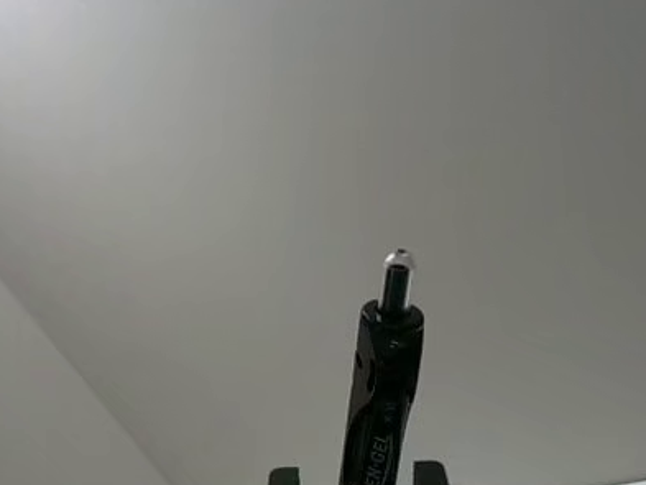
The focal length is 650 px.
How far does the point at (x=503, y=142) lie from the point of view of this shot (mm)?
It's roughly 456 mm from the lens.
is the point at (x=574, y=397) closer than 300 mm to the camera
Write 1 for yes and 0 for no.
0
For this image, is the point at (x=265, y=327) less than 400 mm away from the camera? Write 1 for yes and 0 for no.
0
What's the length of the vector from the point at (x=574, y=397) to the point at (x=610, y=448) (mm)?
About 56 mm, straight-line.
Which one is more in the foreground, the point at (x=426, y=229) or the point at (x=181, y=295)?
Should be the point at (x=426, y=229).
